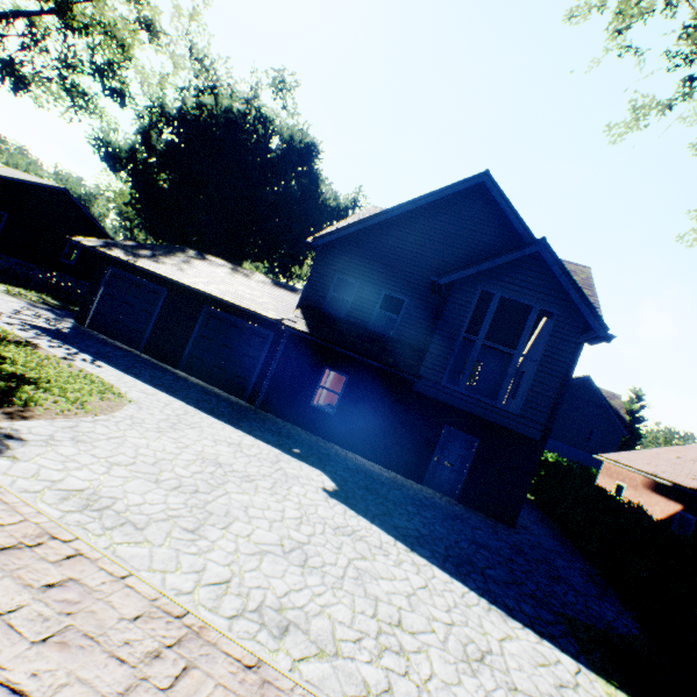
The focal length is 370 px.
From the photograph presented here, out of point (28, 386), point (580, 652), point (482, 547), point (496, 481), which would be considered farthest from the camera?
point (496, 481)

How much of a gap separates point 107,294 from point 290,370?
9701 mm

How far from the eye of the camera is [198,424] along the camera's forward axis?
10042 mm

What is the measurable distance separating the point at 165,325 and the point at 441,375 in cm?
1184

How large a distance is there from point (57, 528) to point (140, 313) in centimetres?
1412

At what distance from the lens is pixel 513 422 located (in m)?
11.5

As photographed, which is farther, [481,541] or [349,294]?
[349,294]

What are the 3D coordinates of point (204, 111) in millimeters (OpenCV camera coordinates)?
(-13714, -22660, 35774)

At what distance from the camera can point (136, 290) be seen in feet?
55.5

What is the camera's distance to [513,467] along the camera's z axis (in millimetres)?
12374

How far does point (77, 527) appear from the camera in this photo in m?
4.53

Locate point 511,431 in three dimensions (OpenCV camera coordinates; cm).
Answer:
(554, 279, 1253)

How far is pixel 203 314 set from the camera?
626 inches

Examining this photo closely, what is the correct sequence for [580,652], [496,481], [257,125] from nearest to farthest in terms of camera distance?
[580,652] < [496,481] < [257,125]

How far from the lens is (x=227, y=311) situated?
51.3ft

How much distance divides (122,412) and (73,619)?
613 centimetres

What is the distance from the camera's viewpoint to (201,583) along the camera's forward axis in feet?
14.5

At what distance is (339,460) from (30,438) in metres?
7.93

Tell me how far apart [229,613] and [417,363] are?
972cm

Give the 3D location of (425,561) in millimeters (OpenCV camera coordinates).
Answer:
(1514, 4169, 7271)

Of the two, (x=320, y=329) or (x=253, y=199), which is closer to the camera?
(x=320, y=329)

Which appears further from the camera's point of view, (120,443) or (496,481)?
(496,481)

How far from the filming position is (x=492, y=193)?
13.3 metres
